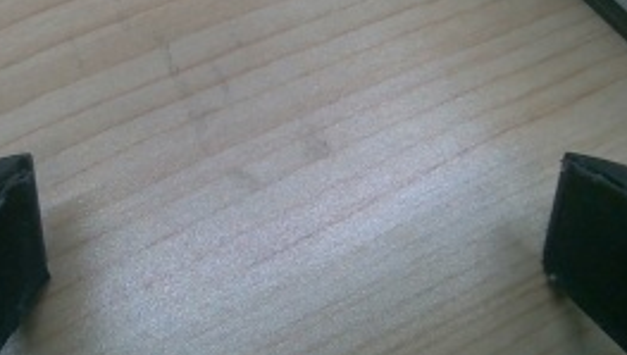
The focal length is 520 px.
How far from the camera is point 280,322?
3.72 inches

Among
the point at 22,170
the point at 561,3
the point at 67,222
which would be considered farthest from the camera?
the point at 561,3

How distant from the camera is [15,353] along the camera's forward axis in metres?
0.086

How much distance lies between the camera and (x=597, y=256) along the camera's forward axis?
81mm

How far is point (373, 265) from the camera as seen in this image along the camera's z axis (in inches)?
3.97

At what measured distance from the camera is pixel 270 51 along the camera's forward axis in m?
0.117

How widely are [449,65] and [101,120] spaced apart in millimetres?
78

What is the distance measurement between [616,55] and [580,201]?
63 mm

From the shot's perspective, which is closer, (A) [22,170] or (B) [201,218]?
(A) [22,170]

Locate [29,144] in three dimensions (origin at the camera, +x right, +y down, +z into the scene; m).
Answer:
(-0.059, -0.007, 0.101)

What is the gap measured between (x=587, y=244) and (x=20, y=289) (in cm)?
8.5

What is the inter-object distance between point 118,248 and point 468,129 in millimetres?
76

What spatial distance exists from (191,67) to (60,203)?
41mm

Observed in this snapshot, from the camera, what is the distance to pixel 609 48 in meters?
0.128

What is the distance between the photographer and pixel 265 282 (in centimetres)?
9.7

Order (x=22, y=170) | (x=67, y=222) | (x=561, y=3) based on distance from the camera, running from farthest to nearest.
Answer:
(x=561, y=3)
(x=67, y=222)
(x=22, y=170)

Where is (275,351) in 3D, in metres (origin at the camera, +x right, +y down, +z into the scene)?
(-0.007, 0.030, 0.093)

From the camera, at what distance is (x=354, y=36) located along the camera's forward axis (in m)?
0.121

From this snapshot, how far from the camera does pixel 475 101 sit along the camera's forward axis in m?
0.118

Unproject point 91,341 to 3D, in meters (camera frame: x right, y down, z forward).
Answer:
(-0.039, 0.029, 0.089)

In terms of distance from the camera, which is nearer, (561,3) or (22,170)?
(22,170)
